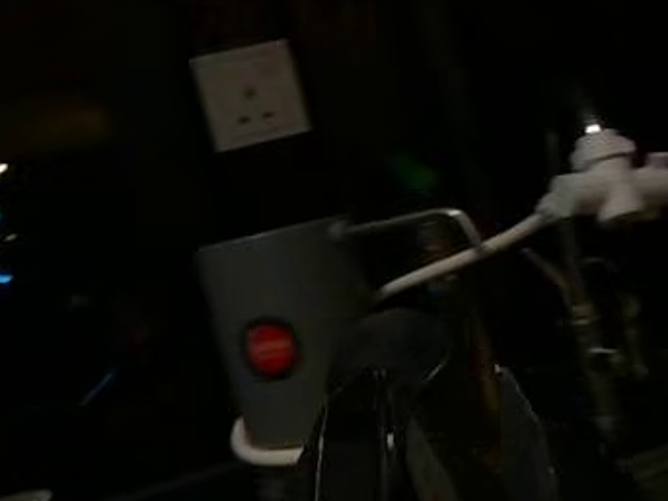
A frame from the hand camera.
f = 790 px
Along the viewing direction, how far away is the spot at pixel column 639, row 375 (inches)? 24.6 inches
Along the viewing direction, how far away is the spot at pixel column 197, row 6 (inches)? 27.0 inches
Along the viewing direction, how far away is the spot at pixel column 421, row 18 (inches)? 28.5 inches
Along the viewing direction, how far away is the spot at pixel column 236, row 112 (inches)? 26.7 inches
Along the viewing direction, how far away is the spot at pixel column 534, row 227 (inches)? 21.5 inches
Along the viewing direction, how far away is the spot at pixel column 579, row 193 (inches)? 20.0 inches
